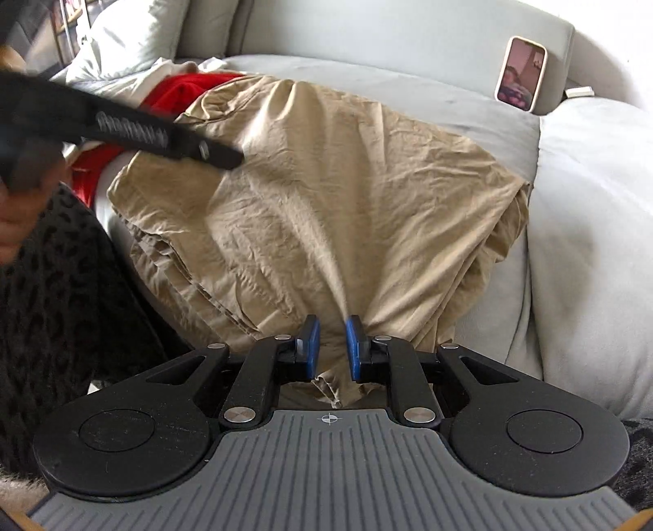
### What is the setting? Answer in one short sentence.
Clothes are lying on a light grey sofa indoors.

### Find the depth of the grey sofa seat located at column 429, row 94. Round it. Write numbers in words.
forty-five centimetres

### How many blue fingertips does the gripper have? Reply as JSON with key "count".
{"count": 2}

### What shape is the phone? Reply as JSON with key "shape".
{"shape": "rounded rectangle"}

